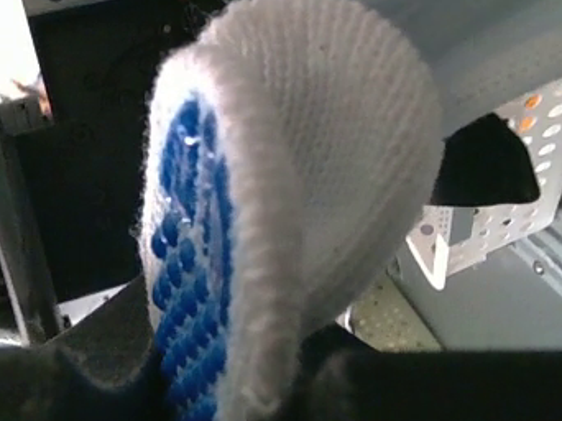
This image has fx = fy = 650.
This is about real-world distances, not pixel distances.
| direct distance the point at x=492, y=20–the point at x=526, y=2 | 0.6 centimeters |
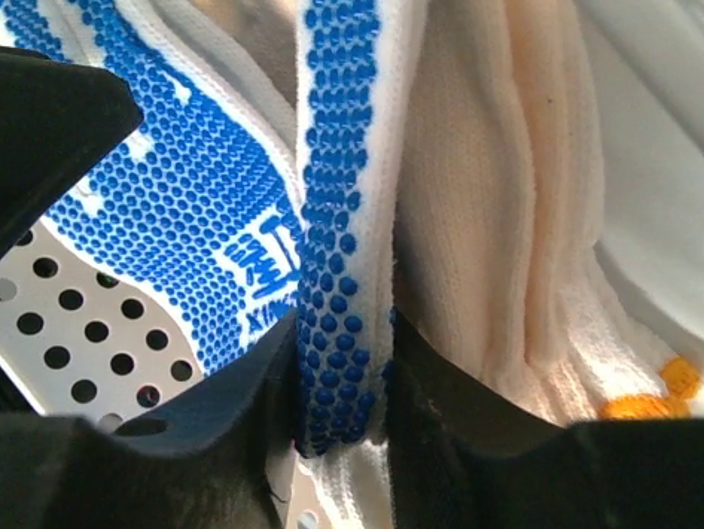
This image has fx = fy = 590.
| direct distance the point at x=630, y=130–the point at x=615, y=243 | 2.8 centimeters |
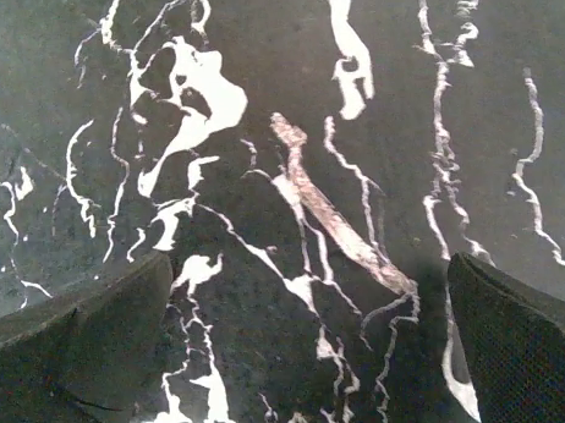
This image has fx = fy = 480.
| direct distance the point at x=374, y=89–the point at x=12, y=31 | 13.2 centimeters |
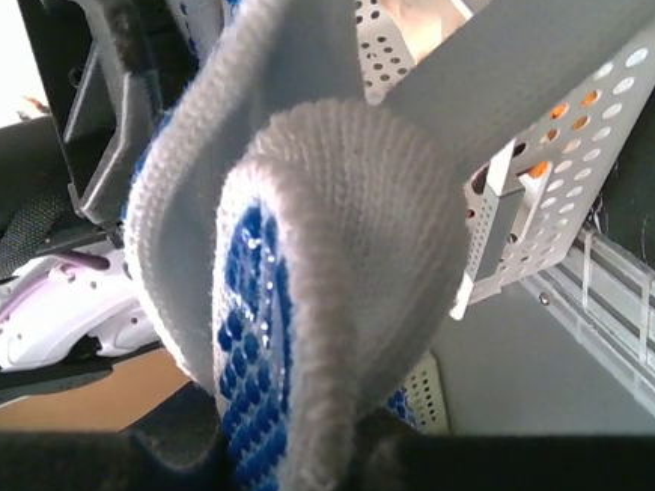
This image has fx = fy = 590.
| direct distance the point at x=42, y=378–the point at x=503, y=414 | 45.1 centimeters |
